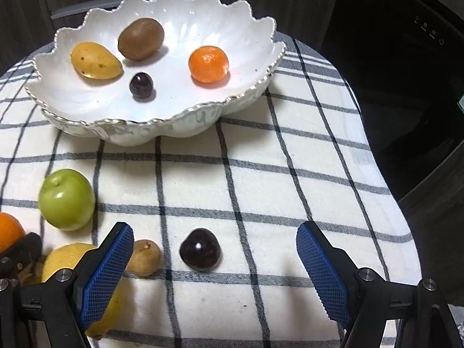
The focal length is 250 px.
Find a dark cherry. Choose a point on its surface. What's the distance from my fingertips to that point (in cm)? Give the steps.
Where the fingertips would meet: at (216, 225), depth ≈ 12.9 cm
Dark cherry: at (201, 252), depth ≈ 15.5 cm
Ahead = object depth - fingertip depth = 15.5 - 12.9 = 2.6 cm
Right of the fingertips ≈ -1.0 cm
Down from the fingertips ≈ 2.7 cm
Distance = √(ahead² + right² + down²) = √(2.6² + (-1.0)² + 2.7²) = 3.9 cm
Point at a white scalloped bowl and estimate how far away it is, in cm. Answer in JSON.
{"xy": [84, 107], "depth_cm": 24.7}
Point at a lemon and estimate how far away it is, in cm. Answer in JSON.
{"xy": [66, 256], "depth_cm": 11.8}
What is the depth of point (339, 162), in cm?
22.5
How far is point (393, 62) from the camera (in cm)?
40.7
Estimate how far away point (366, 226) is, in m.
0.185
